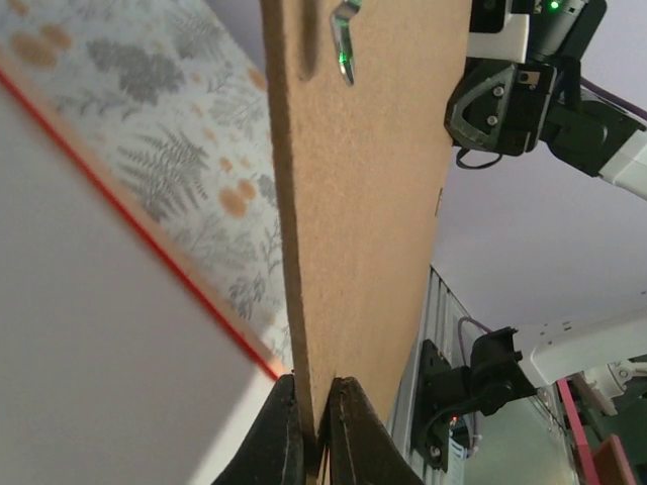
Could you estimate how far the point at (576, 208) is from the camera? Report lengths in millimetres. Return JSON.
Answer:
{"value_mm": 768}
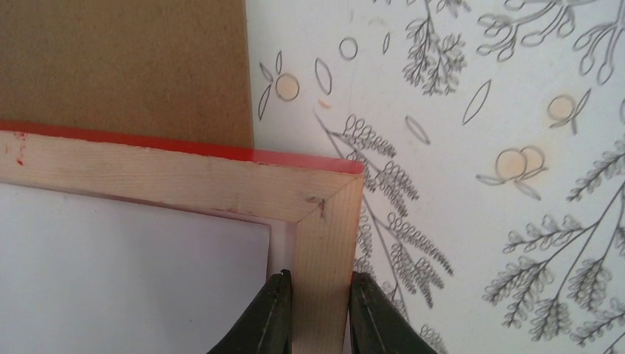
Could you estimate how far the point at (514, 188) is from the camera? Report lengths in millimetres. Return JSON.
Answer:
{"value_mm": 97}
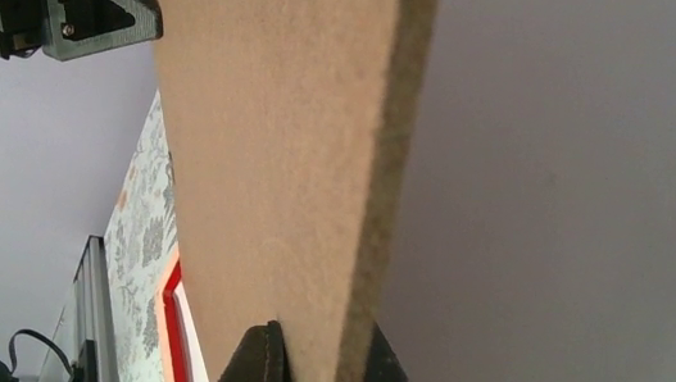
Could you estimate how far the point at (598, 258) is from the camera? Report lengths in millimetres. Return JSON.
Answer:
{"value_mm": 165}
